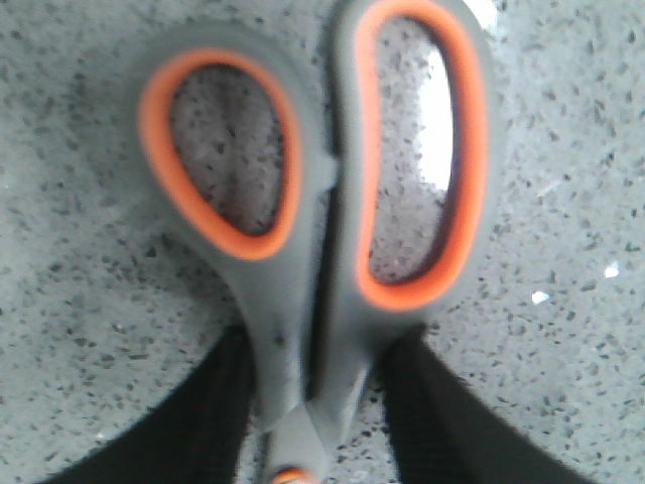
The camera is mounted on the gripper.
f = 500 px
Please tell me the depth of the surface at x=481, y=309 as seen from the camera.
~123 mm
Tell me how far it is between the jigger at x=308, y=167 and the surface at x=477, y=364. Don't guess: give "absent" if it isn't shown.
absent
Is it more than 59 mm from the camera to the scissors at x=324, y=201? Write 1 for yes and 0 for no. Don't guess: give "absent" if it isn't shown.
1
